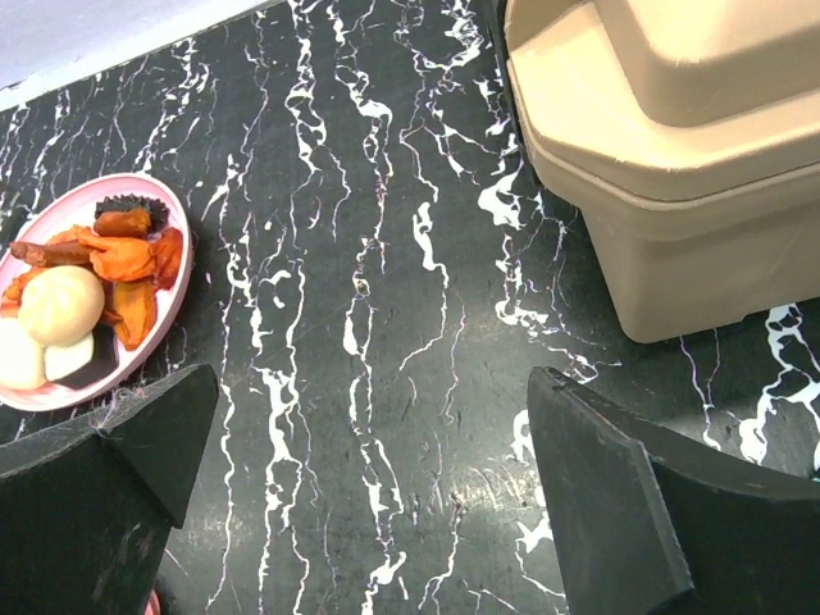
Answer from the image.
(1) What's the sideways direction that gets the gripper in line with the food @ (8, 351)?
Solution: Left.
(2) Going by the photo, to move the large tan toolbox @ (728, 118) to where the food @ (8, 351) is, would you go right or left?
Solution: Left.
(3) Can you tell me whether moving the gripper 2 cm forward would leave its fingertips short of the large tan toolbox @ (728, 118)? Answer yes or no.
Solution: Yes.
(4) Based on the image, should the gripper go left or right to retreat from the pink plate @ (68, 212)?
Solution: Right.
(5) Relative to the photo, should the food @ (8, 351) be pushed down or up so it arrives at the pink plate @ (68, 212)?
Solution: Up.
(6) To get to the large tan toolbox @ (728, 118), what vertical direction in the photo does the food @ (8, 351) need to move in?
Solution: Up.
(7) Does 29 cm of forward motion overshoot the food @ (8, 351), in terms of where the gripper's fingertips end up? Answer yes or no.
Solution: Yes.
